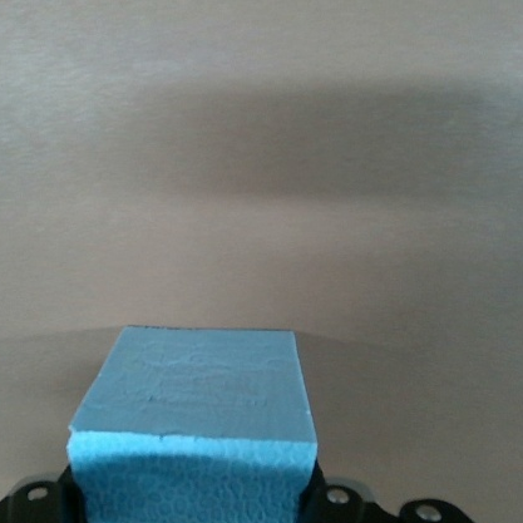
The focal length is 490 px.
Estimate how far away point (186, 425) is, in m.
0.117
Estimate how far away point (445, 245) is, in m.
0.156
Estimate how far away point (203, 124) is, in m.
0.146
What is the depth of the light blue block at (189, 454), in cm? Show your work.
Actual span ≈ 5.8 cm
Edge pixels: (69, 454), (315, 454)
Span in the image = 315 − 69 = 246 px
Depth = focal length × actual span ÷ span in the image = 490 × 5.8 ÷ 246 = 11.6 cm
